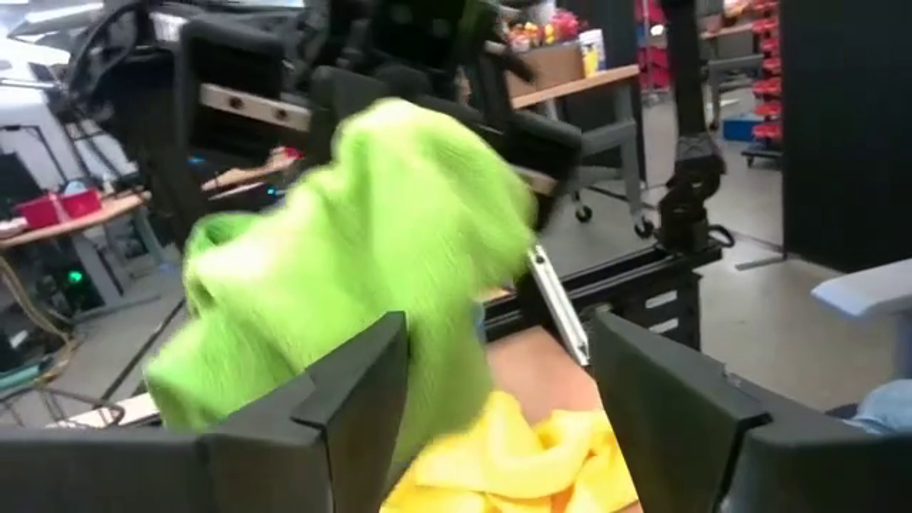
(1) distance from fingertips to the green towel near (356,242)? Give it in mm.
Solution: 47
